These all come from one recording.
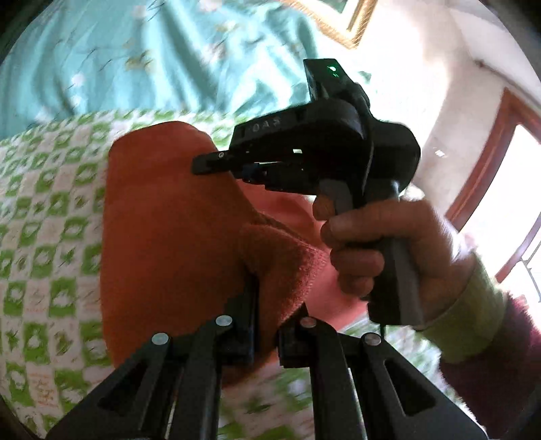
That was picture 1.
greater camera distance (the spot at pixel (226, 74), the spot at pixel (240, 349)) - the spot at pixel (226, 74)
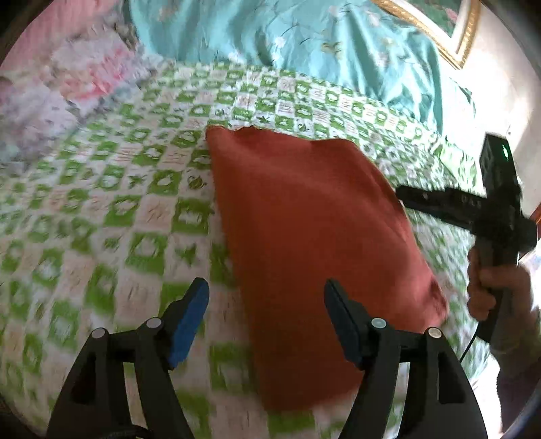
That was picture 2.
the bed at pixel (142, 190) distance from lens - 200 millimetres
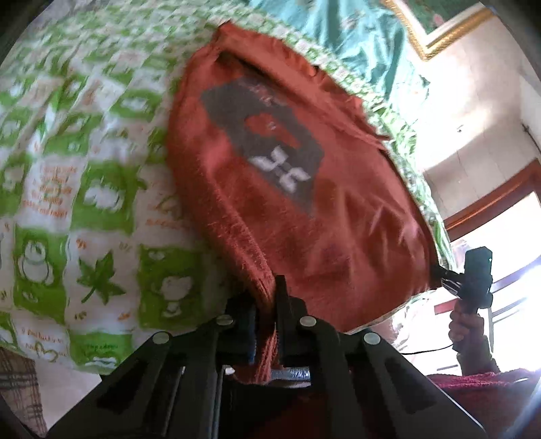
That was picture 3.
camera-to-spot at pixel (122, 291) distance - 88 millimetres
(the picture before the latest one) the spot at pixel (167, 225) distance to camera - 184 millimetres
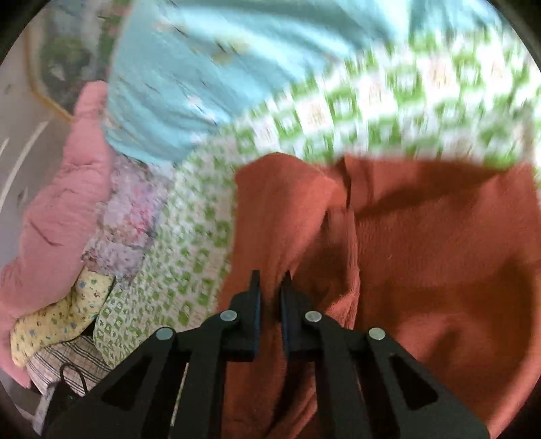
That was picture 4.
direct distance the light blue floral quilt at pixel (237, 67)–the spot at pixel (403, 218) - 292 millimetres
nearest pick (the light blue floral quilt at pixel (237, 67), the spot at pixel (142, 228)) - the light blue floral quilt at pixel (237, 67)
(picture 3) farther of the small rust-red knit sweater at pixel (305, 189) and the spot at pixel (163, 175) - the small rust-red knit sweater at pixel (305, 189)
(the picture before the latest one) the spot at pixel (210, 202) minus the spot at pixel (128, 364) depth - 70 millimetres
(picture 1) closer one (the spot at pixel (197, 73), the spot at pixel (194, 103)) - the spot at pixel (197, 73)
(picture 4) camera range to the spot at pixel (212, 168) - 369 millimetres
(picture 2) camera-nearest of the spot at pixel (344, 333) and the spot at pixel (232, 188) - the spot at pixel (344, 333)
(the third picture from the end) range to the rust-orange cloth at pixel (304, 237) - 177 millimetres
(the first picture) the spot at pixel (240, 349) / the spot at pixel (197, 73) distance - 410 millimetres
